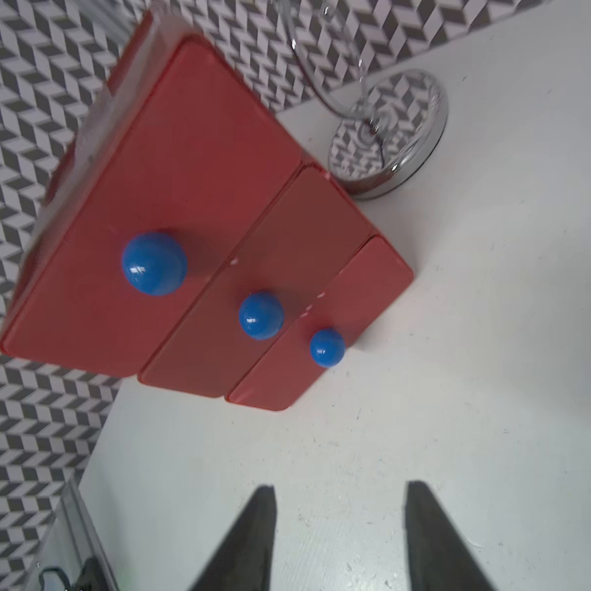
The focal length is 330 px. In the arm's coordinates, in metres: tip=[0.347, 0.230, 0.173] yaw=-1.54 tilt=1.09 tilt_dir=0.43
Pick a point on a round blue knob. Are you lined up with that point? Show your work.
Round blue knob: at (151, 259)
Spot straight below the gripper: (471, 497)
Offset right in the picture: about -0.085 m
Offset up in the picture: about 0.097 m
Picture right, in the arm's axes = (cos(yaw), sin(yaw)) = (cos(-1.54), sin(-1.54)) = (0.031, -1.000)
Picture up, in the arm's axes = (-sin(yaw), cos(yaw)) = (1.000, 0.031)
Move = offset right * picture right + offset up * picture up = -0.085 * (0.031, -1.000) + 0.097 * (1.000, 0.031) = (0.094, 0.088) m
Goal = tip + move = (0.347, 0.230) + (0.094, 0.088) = (0.441, 0.318) m
Distance to move = sqrt(0.094^2 + 0.088^2) = 0.129 m
Lined up (within 0.02 m)? 0.129 >= 0.02, so no
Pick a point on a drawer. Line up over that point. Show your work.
Drawer: at (312, 230)
Spot straight below the gripper: (471, 497)
Offset right in the picture: about -0.043 m
Offset up in the picture: about 0.145 m
Picture right, in the arm's axes = (cos(yaw), sin(yaw)) = (cos(-1.54), sin(-1.54)) = (0.031, -1.000)
Picture up, in the arm's axes = (-sin(yaw), cos(yaw)) = (1.000, 0.031)
Move = offset right * picture right + offset up * picture up = -0.043 * (0.031, -1.000) + 0.145 * (1.000, 0.031) = (0.144, 0.047) m
Goal = tip + move = (0.347, 0.230) + (0.144, 0.047) = (0.491, 0.277) m
Distance to move = sqrt(0.144^2 + 0.047^2) = 0.151 m
Lined up to begin with (within 0.02 m)? 0.151 >= 0.02, so no
